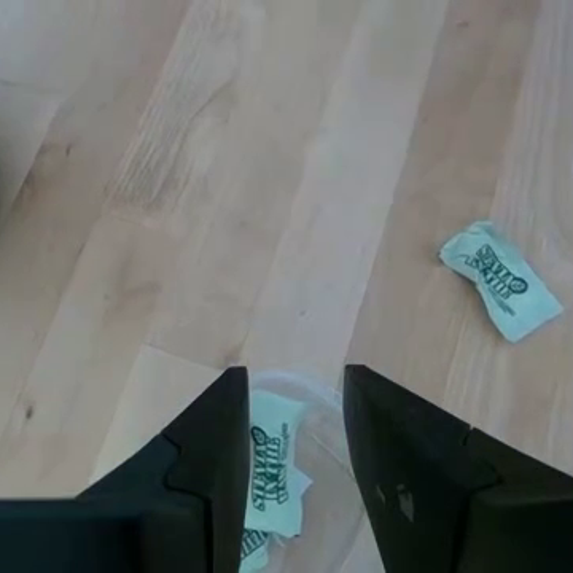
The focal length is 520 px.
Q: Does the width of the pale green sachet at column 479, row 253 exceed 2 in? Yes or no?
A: no
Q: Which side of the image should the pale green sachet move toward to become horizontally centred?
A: left
